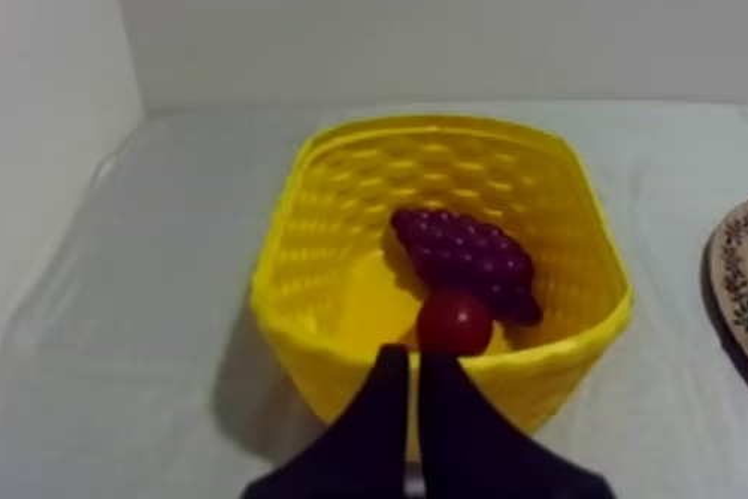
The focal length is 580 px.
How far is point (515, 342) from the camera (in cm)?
37.7
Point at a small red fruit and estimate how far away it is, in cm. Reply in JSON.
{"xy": [454, 327], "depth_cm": 34.9}
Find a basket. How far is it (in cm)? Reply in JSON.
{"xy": [478, 166], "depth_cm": 43.3}
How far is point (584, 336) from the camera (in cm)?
24.5
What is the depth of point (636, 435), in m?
0.32
